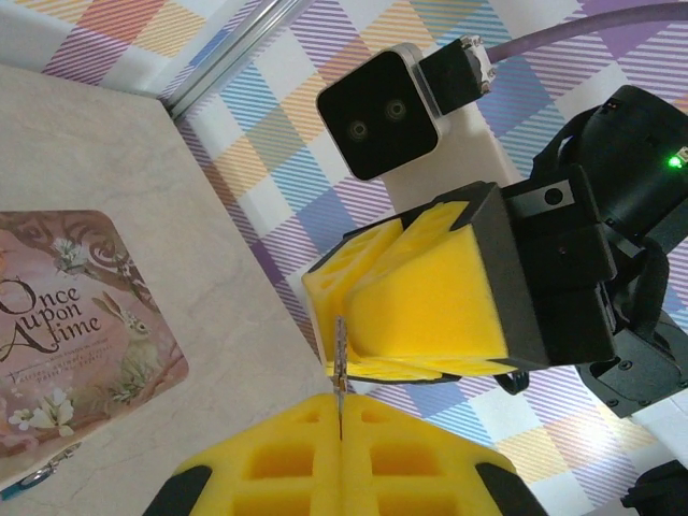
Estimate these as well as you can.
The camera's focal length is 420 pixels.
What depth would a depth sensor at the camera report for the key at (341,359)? Approx. 0.094 m.
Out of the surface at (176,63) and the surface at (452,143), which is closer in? The surface at (452,143).
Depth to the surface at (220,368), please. Approx. 0.535 m.
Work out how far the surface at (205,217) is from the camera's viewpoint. Approx. 0.677 m.
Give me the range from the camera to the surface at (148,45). Approx. 0.629 m.
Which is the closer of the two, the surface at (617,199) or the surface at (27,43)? The surface at (617,199).
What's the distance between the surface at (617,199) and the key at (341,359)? Approx. 0.171 m.
